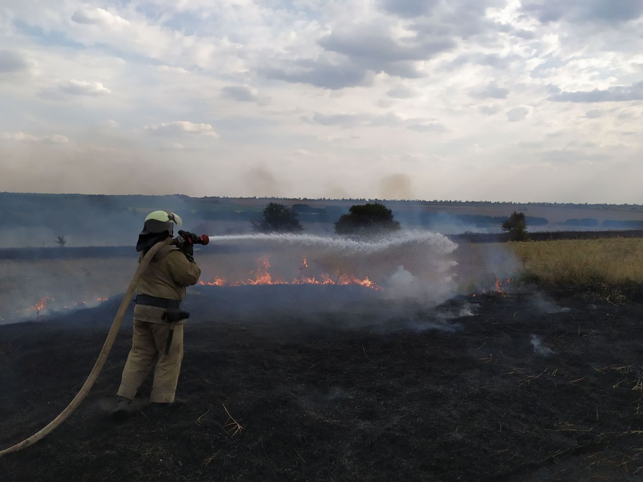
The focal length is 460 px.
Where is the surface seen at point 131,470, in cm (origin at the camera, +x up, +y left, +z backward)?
(-228, 189, -440)

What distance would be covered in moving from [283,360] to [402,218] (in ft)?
229

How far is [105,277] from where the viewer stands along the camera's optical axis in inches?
720

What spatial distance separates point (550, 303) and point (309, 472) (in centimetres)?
1001

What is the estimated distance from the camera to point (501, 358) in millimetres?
8038

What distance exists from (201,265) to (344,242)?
9085 millimetres

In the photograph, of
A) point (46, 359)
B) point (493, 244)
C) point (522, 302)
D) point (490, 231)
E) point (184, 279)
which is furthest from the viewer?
point (490, 231)

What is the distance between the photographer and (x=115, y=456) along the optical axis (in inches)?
182

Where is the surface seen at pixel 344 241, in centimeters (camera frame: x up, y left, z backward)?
(-3, -78, -1559)

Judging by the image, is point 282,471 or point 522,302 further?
point 522,302

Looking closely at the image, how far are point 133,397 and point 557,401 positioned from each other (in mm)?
5633

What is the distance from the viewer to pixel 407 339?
29.8 feet

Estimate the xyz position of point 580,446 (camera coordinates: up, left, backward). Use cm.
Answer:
(-228, -285, -510)

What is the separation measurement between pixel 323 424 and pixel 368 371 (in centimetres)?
207

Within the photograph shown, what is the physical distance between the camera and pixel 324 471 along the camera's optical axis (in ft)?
15.0

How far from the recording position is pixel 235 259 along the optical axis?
956 inches

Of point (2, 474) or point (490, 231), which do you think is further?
point (490, 231)

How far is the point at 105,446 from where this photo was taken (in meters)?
4.81

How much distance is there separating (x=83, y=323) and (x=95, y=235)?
3156cm

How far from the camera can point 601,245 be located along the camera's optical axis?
24751mm

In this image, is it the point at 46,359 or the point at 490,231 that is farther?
the point at 490,231

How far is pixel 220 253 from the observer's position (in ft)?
88.7

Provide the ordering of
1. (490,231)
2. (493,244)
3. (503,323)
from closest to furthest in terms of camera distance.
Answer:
(503,323) → (493,244) → (490,231)
